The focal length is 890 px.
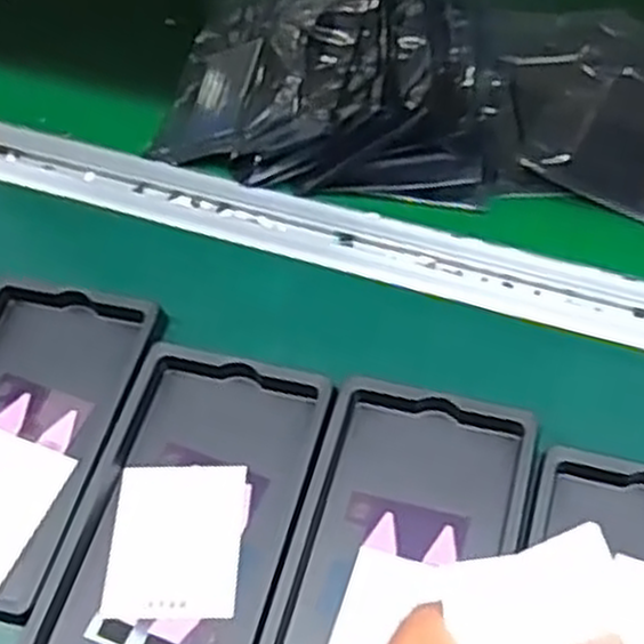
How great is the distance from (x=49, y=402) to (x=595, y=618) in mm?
272

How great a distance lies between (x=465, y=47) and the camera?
517mm

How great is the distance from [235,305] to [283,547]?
0.248m

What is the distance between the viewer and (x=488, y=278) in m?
0.464

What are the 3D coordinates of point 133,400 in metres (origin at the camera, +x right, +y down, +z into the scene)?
(-0.087, 0.037, 0.421)

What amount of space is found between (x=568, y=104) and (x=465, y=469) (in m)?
0.234

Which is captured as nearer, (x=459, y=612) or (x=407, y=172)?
(x=459, y=612)

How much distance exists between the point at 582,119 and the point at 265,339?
9.46 inches

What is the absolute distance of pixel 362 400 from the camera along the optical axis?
41.4 centimetres

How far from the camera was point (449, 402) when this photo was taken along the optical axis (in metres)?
0.404

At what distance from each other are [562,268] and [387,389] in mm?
119

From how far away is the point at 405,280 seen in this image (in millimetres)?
477

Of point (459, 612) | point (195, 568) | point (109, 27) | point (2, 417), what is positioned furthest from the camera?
point (109, 27)

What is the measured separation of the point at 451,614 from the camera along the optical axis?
29.1cm

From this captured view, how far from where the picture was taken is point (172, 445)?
426mm

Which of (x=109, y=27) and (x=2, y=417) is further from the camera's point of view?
(x=109, y=27)

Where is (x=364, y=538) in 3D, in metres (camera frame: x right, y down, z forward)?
(0.019, 0.094, 0.385)

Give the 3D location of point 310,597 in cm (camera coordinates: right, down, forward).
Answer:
(-0.4, 11.6, 37.5)

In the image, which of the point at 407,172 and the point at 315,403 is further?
the point at 407,172

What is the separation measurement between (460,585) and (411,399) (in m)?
0.130

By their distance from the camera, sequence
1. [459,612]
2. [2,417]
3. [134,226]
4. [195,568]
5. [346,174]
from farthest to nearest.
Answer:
[134,226]
[346,174]
[2,417]
[195,568]
[459,612]

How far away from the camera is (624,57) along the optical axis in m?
0.533

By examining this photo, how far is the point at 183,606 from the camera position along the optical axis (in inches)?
14.91
